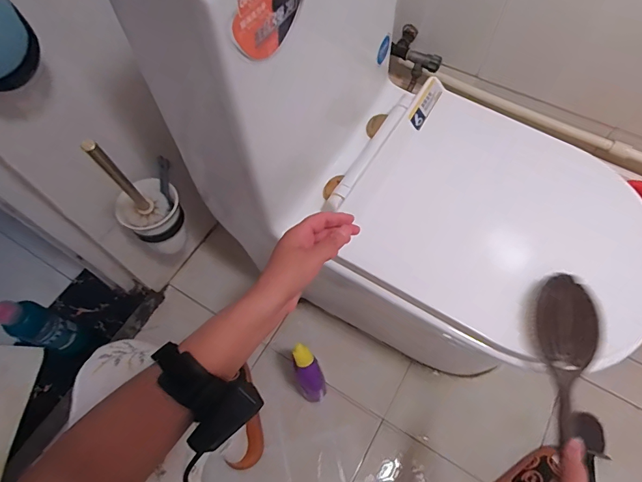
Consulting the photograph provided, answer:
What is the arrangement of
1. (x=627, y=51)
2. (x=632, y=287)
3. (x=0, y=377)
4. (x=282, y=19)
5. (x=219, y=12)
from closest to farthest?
(x=219, y=12)
(x=282, y=19)
(x=632, y=287)
(x=627, y=51)
(x=0, y=377)

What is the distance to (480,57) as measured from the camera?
86.0 cm

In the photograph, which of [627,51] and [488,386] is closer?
[627,51]

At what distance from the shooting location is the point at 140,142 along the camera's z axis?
26.01 inches

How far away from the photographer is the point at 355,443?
0.821 m

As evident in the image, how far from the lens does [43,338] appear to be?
0.739 metres

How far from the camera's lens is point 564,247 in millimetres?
589

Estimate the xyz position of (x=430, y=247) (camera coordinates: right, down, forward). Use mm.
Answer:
(168, 10, 623)

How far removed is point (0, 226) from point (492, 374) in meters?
1.141

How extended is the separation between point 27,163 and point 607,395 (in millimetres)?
1129

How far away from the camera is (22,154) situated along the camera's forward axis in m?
0.569

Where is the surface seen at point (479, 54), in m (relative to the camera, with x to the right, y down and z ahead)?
(0.337, -0.396, 0.858)

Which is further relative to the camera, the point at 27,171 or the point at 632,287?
the point at 27,171

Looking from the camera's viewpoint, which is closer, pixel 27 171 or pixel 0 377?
pixel 27 171

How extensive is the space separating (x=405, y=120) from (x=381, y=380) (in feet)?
1.782

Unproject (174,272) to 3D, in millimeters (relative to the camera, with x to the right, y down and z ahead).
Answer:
(-343, 74, 943)

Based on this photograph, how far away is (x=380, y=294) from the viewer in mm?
564

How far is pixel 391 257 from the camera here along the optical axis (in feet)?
2.020

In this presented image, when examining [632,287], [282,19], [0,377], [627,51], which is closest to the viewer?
[282,19]

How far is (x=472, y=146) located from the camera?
2.157 ft

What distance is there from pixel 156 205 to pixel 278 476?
1.867ft

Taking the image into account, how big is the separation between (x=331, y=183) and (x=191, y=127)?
0.233m

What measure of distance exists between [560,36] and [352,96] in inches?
17.46
